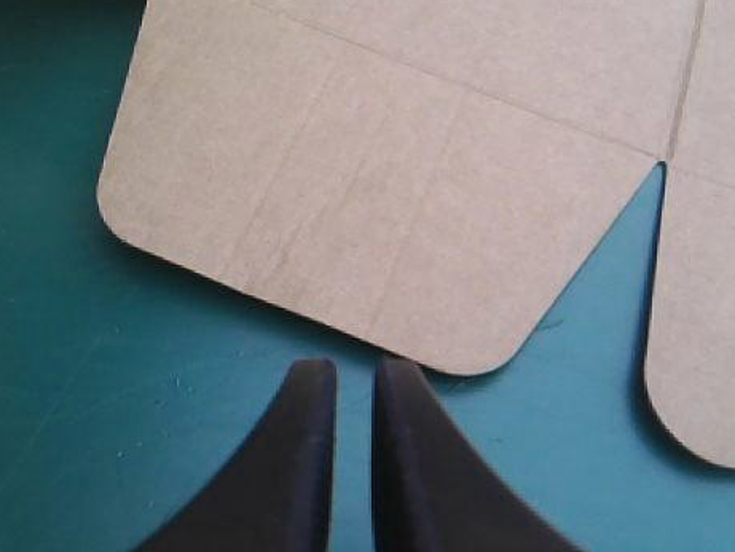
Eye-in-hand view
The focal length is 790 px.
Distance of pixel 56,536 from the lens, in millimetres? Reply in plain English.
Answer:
It's about 185 mm away.
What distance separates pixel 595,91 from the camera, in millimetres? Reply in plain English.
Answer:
Somewhere near 241 mm.
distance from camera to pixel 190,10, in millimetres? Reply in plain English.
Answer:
Somewhere near 241 mm.
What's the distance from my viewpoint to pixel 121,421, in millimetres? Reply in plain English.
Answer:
196 mm.
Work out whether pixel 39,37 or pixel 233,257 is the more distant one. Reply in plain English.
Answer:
Pixel 39,37 is the more distant one.
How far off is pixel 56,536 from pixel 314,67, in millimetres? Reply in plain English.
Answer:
That's roughly 144 mm.
